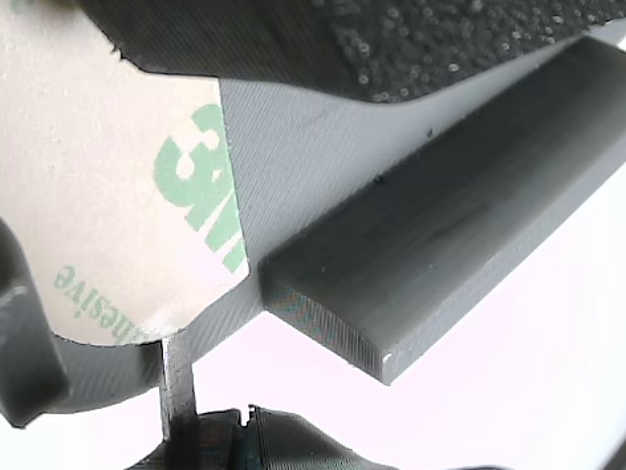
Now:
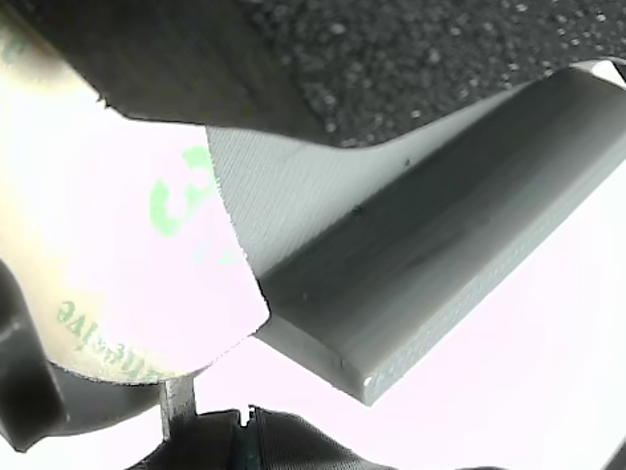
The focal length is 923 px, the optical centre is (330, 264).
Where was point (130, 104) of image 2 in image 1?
[146, 55]
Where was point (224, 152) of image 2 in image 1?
[240, 113]
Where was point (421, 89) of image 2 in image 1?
[460, 40]
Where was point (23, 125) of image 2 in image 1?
[30, 80]
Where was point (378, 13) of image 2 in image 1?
out of view
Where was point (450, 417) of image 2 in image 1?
[460, 401]
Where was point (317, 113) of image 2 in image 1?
[350, 63]
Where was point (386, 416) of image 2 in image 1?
[397, 398]
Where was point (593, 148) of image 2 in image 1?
[619, 123]
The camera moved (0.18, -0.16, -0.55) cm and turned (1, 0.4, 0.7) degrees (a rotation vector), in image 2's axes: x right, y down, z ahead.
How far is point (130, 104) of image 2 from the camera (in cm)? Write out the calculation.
Same point in image 1: (146, 55)
Lens distortion: too large to triangulate
Depth by eye: about 7.4 cm
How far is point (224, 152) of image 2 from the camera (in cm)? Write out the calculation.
Same point in image 1: (240, 113)
Lens distortion: small
With the camera's turn undone = (240, 113) rotated by (-1, -0.4, -0.7) degrees = (232, 131)
Shift in y = 131 - 152 = -21 px
Pixels from centre = 131 - 264 = -133 px
Depth = (focal length * move down - pixels from centre * move ahead) / shift = (923 * (-0.16) - (-133) * (-0.55)) / (-21) = (-147.68 - 73.15) / (-21) = -220.83 / (-21) = 10.5 cm
